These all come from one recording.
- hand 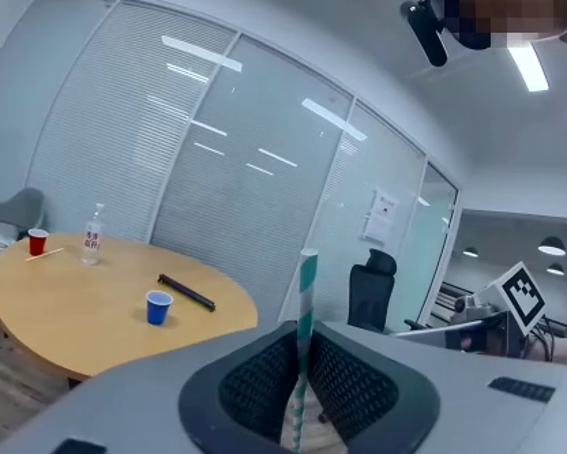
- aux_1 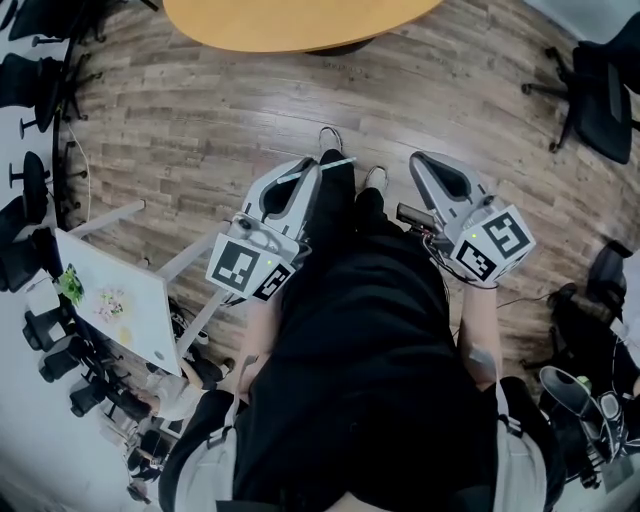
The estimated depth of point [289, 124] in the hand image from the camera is 1.434 m.
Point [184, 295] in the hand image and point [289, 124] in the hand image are 1.307 m apart.
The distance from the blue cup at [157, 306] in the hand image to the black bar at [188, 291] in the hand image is 0.248 m.
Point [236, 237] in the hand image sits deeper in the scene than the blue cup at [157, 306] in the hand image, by 0.955 m.
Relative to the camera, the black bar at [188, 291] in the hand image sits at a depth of 0.731 m.
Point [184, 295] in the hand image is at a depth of 0.735 m.
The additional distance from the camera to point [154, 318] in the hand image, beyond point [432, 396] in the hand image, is 0.450 m.
